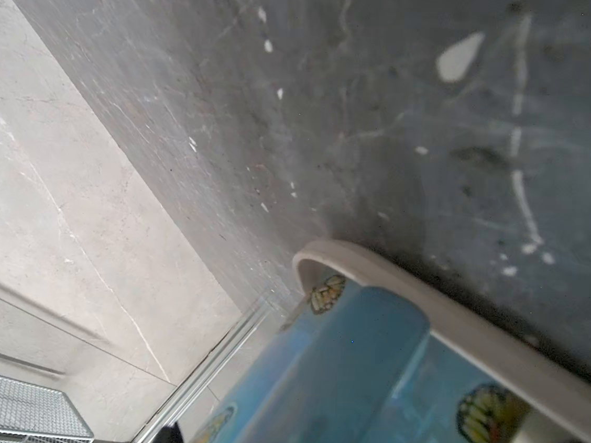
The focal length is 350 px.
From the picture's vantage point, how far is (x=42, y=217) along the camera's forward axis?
0.370 meters

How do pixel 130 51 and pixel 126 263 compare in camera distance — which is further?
pixel 126 263

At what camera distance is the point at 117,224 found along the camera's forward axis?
45.6 cm

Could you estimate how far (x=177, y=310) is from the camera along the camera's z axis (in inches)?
25.57

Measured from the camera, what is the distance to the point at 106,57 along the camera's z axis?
0.617 feet

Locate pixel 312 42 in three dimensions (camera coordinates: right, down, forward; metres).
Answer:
(0.003, -0.037, 0.083)

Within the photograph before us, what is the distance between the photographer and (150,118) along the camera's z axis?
21.2cm

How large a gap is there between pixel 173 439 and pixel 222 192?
0.486ft

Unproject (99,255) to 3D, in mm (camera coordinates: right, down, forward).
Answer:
(-279, 44, 456)

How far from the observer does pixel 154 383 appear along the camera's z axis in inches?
27.74

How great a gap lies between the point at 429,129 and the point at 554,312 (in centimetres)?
5.1

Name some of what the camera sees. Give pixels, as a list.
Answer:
- blue handle [321,390]

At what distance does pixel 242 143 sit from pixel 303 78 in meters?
0.058

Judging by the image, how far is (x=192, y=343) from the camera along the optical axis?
0.747 metres

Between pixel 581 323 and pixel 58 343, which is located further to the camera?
pixel 58 343

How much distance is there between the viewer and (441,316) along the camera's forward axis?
0.107 metres

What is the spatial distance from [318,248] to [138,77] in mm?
127

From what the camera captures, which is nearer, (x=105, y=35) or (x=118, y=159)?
(x=105, y=35)
